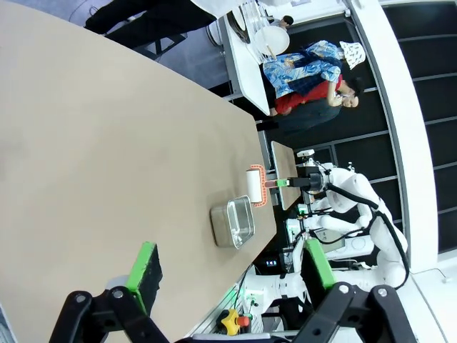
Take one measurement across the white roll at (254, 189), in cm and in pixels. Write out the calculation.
Physical span ~ 10.3 cm
Edge pixels: (253, 169), (255, 202)
Span in pixels = sqrt((255 - 253)**2 + (202 - 169)**2) = 33 px
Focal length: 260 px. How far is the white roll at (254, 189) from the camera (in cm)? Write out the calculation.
Distance = focal length * physical span / span in pixels = 260 * 10.3 / 33 = 81.2 cm
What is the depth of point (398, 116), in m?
3.25
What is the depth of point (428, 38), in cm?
285.0
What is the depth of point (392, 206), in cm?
357.9
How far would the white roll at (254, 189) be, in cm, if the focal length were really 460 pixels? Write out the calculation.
Distance = focal length * physical span / span in pixels = 460 * 10.3 / 33 = 143.6 cm
